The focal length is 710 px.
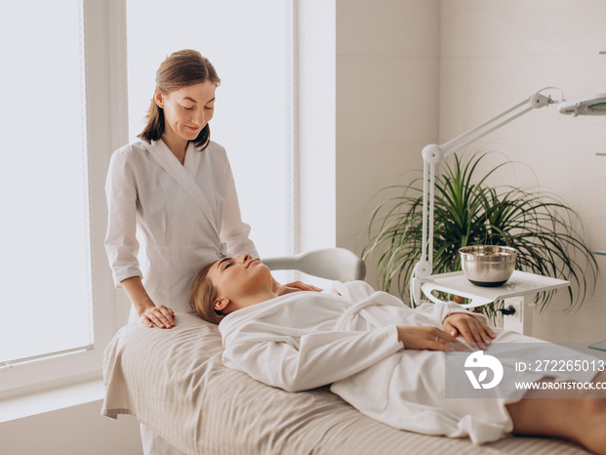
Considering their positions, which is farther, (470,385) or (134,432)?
(134,432)

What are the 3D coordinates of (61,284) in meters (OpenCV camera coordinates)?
(-0.98, 0.23, 2.89)

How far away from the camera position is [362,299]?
2.12 metres

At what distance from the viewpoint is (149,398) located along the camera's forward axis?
1.97 m

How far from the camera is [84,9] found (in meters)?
2.77

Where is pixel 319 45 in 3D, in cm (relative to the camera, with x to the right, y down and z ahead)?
(8, -86, 336)

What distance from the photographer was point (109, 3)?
2827 mm

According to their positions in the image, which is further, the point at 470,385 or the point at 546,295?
the point at 546,295

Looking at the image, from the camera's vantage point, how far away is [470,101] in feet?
11.5

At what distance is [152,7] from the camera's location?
3007mm

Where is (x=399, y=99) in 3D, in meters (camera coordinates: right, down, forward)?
(0.48, -0.64, 3.54)

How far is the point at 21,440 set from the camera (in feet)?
8.65

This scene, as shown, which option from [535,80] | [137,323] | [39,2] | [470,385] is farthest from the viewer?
[535,80]

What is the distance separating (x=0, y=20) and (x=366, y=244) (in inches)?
74.3

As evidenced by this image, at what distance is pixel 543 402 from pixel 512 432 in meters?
0.09

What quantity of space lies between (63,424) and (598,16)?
2690 millimetres

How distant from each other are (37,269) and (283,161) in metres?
1.29

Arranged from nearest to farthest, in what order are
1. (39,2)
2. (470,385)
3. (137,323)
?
(470,385)
(137,323)
(39,2)

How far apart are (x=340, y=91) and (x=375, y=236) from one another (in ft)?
2.44

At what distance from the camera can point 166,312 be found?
6.98 ft

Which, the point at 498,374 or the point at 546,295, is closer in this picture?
the point at 498,374

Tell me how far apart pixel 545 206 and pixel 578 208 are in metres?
0.15

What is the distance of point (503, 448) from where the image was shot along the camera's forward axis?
54.8 inches
